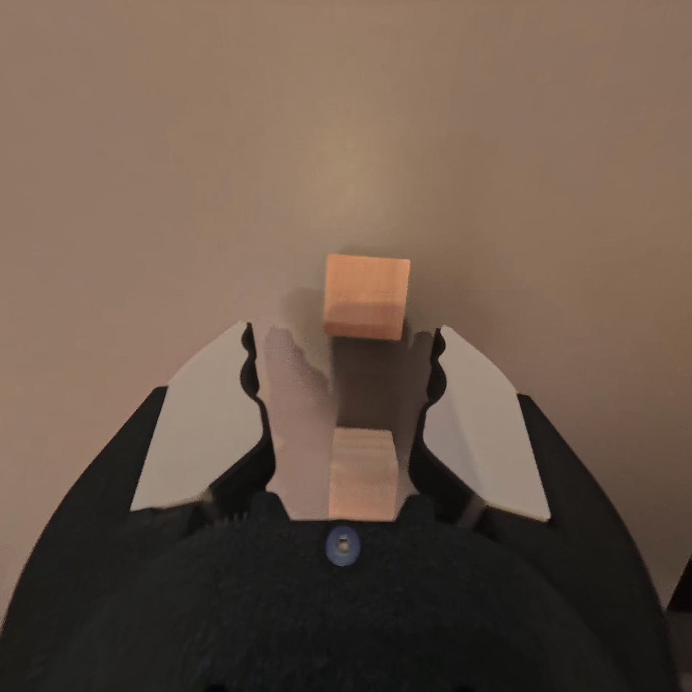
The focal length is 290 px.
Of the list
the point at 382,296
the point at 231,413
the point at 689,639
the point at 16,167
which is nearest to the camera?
the point at 231,413

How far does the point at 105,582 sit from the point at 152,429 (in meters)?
0.033

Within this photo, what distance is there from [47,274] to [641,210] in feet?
1.136

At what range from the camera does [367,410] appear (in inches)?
7.78

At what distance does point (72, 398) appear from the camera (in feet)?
0.661

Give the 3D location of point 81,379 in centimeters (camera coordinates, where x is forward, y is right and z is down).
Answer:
(19.8, -18.0, 2.3)

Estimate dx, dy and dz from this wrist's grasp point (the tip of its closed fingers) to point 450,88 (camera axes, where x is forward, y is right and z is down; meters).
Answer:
(0.003, 0.054, -0.120)

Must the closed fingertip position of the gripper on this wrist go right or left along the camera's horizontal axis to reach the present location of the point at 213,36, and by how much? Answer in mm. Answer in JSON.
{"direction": "left", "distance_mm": 64}

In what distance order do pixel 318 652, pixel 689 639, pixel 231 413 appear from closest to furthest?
pixel 318 652, pixel 231 413, pixel 689 639

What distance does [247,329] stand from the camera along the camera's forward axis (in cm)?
11.5

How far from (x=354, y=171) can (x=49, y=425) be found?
0.886 ft

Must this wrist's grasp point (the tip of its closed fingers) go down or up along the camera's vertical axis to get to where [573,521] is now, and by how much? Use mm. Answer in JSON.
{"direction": "down", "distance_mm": 44}

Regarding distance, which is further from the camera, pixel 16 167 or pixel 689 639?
pixel 689 639

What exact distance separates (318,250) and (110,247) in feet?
0.407

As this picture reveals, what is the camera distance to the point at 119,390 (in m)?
0.199

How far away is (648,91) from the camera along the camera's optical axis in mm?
144

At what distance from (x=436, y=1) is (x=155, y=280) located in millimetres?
205

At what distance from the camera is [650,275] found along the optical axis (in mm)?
167

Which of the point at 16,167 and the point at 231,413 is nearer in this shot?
the point at 231,413

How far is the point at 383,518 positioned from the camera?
0.175 metres

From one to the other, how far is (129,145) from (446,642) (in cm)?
23.1

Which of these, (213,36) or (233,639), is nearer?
(233,639)

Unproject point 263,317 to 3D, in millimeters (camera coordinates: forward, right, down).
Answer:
(182, -52, -18)

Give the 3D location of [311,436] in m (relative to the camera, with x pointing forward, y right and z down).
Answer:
(0.205, -0.024, 0.064)

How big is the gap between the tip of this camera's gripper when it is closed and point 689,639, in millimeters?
512

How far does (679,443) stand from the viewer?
19.5 cm

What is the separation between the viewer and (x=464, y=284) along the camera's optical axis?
0.173m
